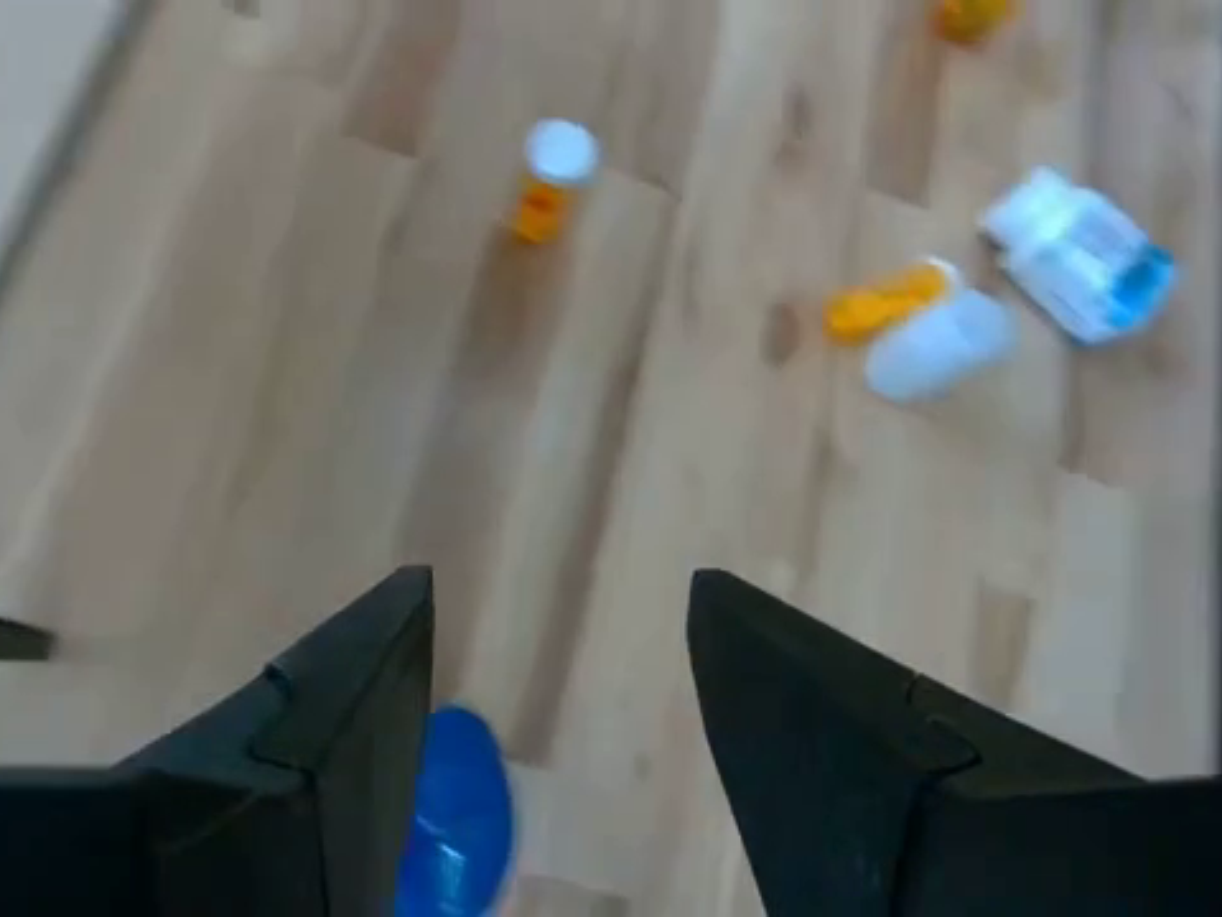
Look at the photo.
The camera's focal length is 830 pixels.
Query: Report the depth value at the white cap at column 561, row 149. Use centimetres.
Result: It's 33.5 centimetres away.
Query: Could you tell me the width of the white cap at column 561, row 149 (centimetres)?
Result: 2.9 centimetres wide.
